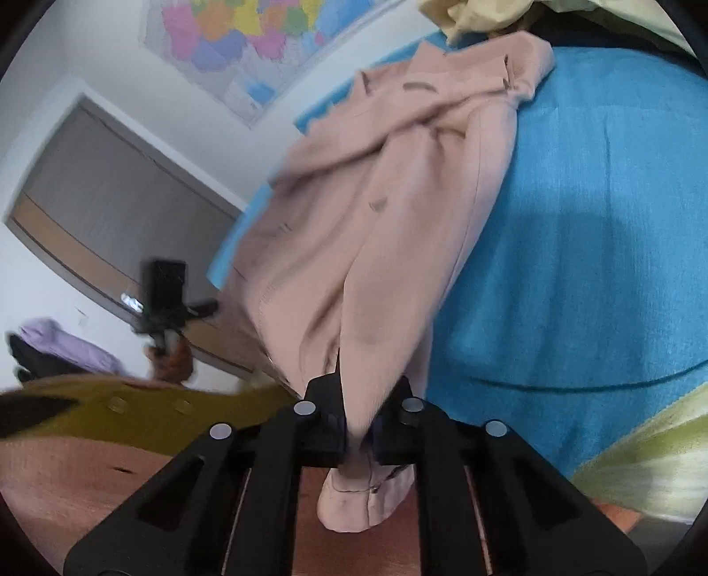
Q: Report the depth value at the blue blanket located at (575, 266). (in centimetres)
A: Its depth is about 8.9 centimetres.
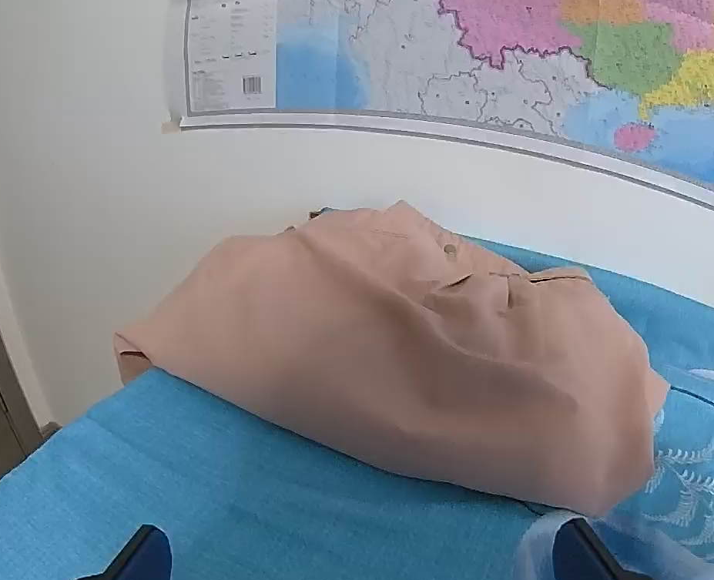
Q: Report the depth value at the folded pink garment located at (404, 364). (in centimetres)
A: Its depth is about 24.0 centimetres.
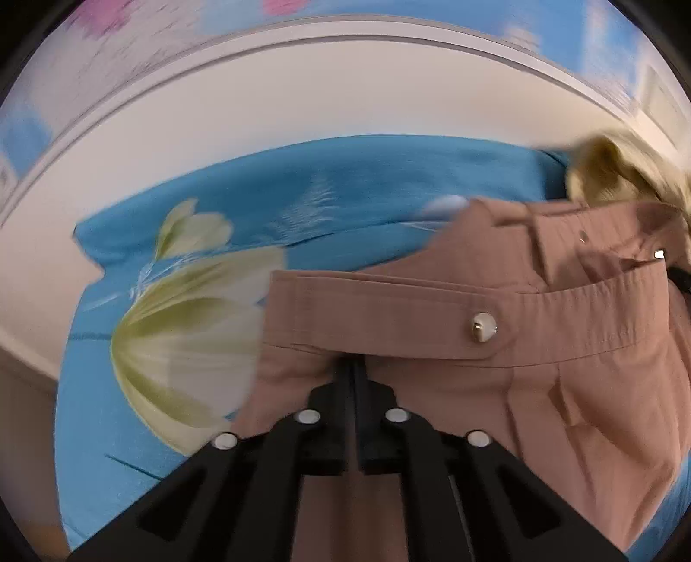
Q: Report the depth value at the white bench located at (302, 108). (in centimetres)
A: Its depth is about 16.7 centimetres.
